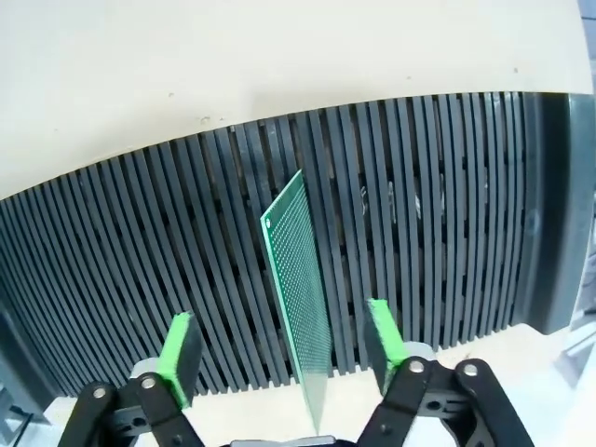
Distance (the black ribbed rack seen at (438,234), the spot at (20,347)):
32.6 cm
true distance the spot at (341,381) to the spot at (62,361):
23.3 cm
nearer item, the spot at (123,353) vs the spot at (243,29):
the spot at (243,29)
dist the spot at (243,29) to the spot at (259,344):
19.5 cm
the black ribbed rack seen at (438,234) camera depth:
19.1 cm
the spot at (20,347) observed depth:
19.5 cm
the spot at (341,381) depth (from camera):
24.8 cm
